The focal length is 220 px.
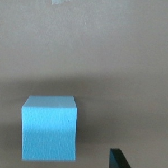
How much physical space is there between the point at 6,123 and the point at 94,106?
0.119m

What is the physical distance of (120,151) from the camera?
0.149 metres

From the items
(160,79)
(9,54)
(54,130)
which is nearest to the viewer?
(54,130)

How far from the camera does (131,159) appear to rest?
31.1 cm

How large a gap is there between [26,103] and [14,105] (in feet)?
0.228

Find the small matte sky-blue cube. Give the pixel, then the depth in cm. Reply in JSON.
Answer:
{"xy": [48, 128], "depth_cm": 20.2}

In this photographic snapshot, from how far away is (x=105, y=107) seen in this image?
293 millimetres

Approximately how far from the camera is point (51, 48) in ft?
0.890

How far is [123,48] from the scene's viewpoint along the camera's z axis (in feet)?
0.921

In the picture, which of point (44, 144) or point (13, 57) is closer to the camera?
point (44, 144)

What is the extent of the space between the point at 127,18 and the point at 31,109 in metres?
0.165

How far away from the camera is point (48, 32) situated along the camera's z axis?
267 mm

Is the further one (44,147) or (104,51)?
(104,51)

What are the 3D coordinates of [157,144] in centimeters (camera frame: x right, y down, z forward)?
(9.8, 8.2, 31.1)

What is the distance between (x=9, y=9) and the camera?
256 millimetres

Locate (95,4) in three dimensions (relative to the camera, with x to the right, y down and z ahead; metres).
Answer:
(0.014, -0.099, 0.266)

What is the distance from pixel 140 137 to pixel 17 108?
0.560 ft

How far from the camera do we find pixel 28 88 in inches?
10.93
